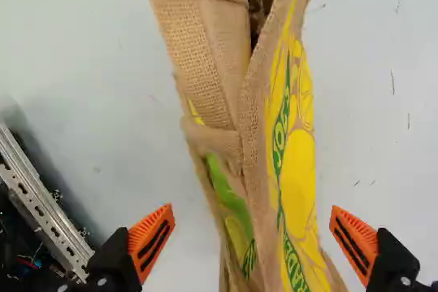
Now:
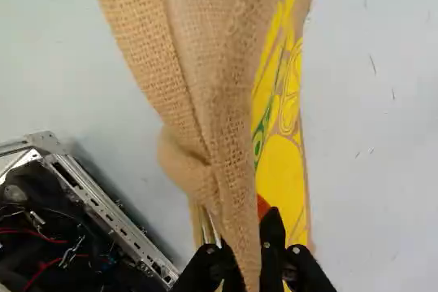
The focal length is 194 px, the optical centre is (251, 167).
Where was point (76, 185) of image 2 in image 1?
[2, 163]
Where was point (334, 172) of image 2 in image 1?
[326, 198]
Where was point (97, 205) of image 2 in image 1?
[25, 192]
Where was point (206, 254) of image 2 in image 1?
on the gripper
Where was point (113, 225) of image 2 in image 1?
[42, 221]
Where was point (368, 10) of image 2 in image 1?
[399, 18]
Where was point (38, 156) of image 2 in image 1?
out of view
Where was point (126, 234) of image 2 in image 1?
[58, 235]
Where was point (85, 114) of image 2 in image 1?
[33, 76]
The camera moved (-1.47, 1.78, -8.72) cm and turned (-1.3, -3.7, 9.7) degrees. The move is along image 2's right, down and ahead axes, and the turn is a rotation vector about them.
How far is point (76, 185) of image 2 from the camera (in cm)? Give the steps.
In image 1: (2, 163)
Lens distortion: too large to triangulate
Depth ≈ 44.9 cm
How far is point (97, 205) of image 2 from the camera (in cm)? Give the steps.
In image 1: (25, 192)
Lens distortion: too large to triangulate
Depth ≈ 47.1 cm
